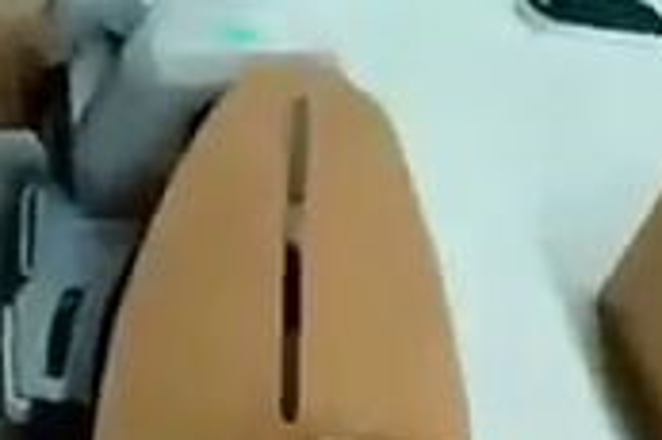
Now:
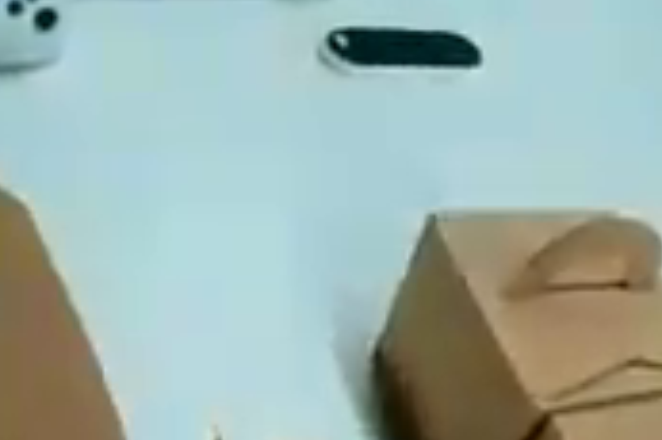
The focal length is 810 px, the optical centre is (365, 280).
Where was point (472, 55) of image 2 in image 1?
[657, 23]
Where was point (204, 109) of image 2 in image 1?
[414, 52]
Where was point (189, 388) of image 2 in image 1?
hidden
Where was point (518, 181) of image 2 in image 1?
out of view
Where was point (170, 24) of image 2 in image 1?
out of view
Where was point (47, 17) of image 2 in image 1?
out of view
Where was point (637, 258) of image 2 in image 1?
out of view
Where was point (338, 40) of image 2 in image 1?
out of view
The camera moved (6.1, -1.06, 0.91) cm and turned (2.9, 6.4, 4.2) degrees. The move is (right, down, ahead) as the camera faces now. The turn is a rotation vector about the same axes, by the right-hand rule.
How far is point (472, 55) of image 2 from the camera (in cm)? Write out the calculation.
Same point in image 1: (657, 23)
Lens distortion: too large to triangulate
Estimated depth ~ 57.1 cm
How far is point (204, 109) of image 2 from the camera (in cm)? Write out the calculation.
Same point in image 1: (414, 52)
Lens distortion: too large to triangulate
Estimated depth ~ 45.7 cm
